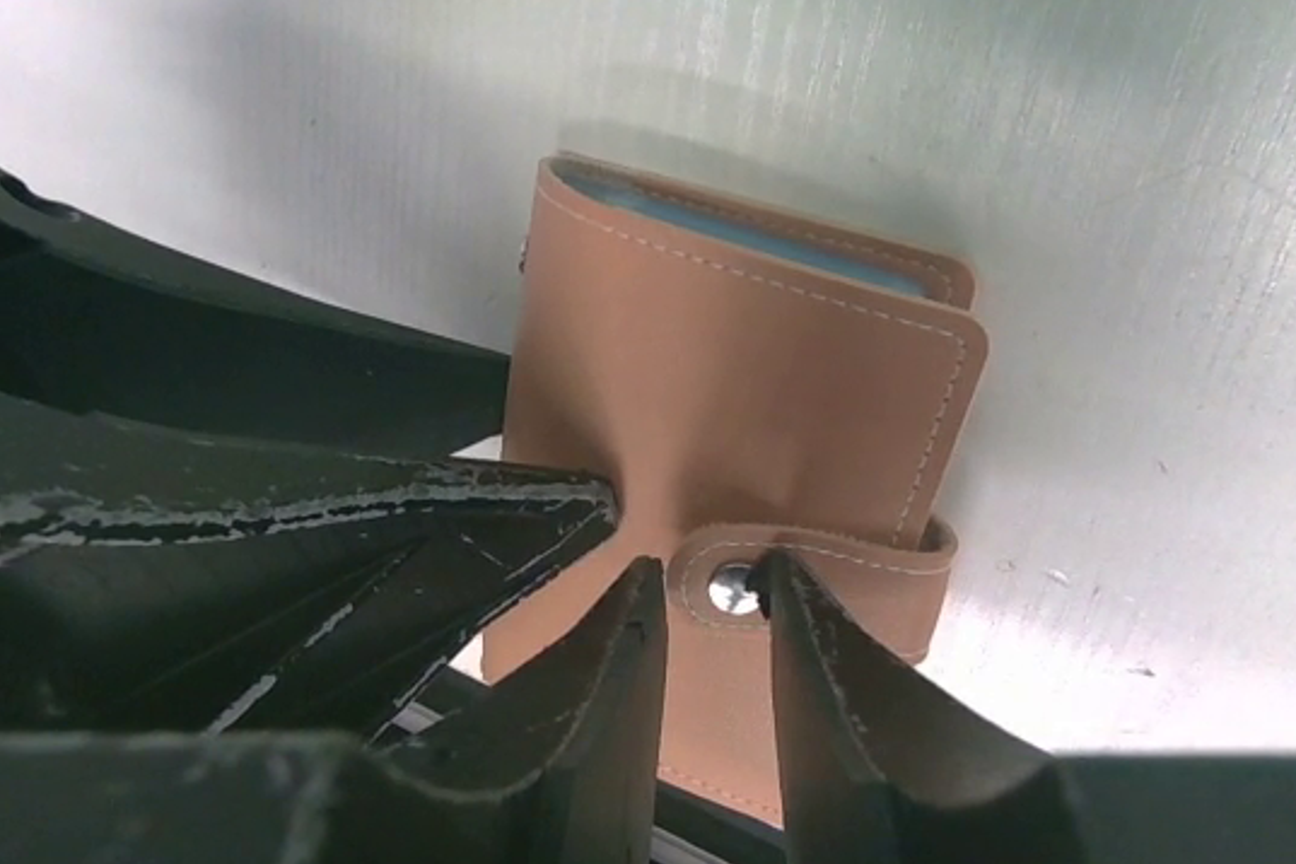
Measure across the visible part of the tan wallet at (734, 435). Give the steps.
Real size ~ 10.0 cm
Endpoints: (678, 784), (771, 207)
Size in pixels = sqrt((771 - 678)**2 + (784 - 207)**2) = 584 px
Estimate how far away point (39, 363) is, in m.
0.13
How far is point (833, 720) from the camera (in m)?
0.09
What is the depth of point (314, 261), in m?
0.19
